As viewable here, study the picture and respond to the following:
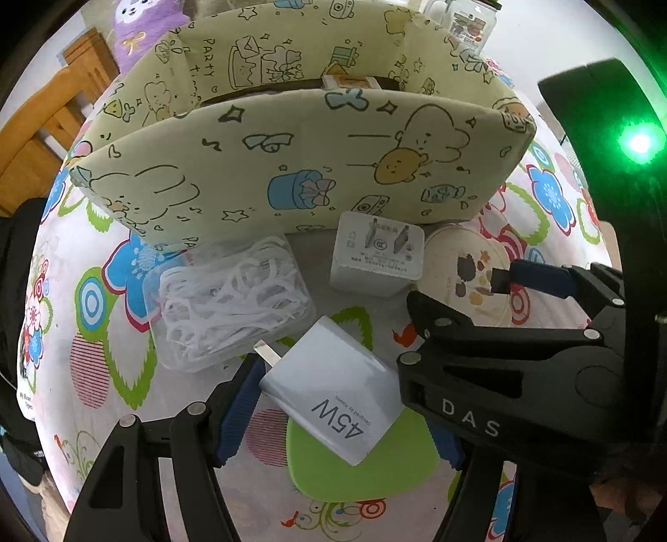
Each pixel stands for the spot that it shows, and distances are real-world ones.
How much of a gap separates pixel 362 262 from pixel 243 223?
0.205 feet

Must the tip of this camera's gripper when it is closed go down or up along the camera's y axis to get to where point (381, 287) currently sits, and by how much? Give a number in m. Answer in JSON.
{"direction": "up", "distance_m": 0.037}

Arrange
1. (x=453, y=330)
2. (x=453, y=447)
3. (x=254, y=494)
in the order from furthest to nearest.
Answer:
1. (x=254, y=494)
2. (x=453, y=330)
3. (x=453, y=447)

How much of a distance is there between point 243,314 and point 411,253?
8.5 centimetres

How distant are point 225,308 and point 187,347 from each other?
0.031 m

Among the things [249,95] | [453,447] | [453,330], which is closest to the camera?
[453,447]

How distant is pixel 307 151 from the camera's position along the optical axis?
77 mm

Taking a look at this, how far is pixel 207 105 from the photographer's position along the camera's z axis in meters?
0.156

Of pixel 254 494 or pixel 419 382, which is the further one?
pixel 254 494

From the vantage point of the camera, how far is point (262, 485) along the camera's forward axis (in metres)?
0.117

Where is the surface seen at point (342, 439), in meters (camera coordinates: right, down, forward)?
(0.002, 0.061, 0.093)

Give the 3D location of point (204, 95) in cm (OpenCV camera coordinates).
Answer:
(-11.0, -16.5, 14.7)

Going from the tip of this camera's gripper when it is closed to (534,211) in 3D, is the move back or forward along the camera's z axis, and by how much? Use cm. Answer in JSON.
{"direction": "forward", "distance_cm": 4.6}

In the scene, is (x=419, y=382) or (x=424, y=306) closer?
(x=419, y=382)

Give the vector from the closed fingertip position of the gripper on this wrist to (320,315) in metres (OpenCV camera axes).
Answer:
(-0.008, -0.021, 0.011)

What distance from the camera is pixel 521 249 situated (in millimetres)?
165

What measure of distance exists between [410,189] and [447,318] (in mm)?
60

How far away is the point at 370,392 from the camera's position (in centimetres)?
10.1

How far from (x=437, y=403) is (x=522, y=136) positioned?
105mm

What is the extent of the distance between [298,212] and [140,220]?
80mm

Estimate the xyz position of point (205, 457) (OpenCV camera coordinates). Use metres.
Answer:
(-0.036, 0.045, 0.052)

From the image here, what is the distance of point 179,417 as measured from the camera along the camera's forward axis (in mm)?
64

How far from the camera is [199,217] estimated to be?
0.105 meters

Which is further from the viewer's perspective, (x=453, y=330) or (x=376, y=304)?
(x=376, y=304)

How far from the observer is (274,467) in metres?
0.121

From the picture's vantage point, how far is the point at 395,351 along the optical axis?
0.141m

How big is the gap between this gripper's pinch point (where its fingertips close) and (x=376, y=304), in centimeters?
3.9
